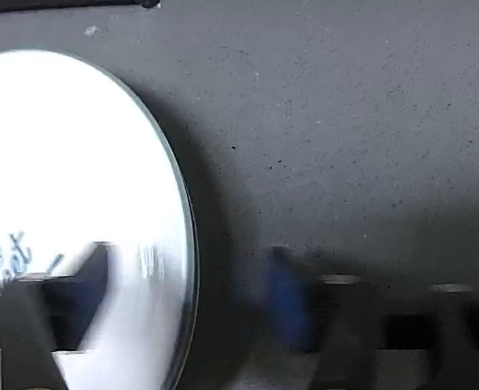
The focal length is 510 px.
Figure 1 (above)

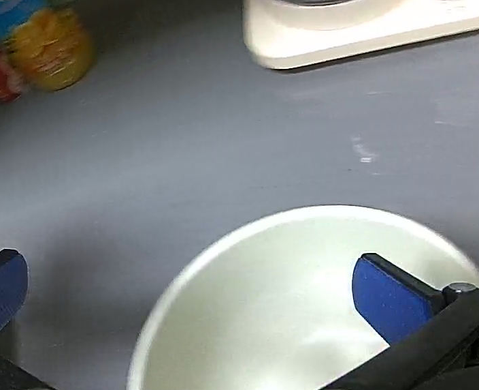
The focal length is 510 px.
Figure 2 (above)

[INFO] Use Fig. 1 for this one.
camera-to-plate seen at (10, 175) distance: 20.2cm
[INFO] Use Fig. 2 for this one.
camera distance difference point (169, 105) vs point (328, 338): 16.2cm
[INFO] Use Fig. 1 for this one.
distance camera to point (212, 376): 19.3cm
